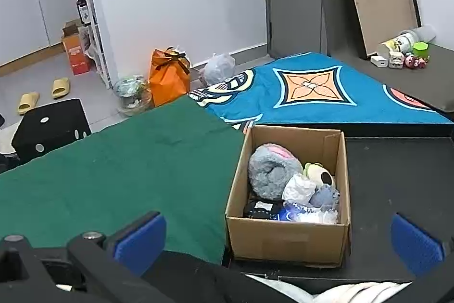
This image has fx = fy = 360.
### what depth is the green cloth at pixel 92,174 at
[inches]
25.1 inches, roughly.

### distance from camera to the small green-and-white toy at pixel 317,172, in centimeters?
It's roughly 54.4 centimeters from the lens.

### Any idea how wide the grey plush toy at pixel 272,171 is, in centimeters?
6.8 centimeters

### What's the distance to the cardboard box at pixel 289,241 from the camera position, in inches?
Close to 16.7 inches.

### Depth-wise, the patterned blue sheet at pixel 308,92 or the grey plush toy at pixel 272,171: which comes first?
That would be the grey plush toy.

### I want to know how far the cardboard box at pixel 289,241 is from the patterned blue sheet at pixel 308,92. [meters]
My estimate is 0.488 meters.

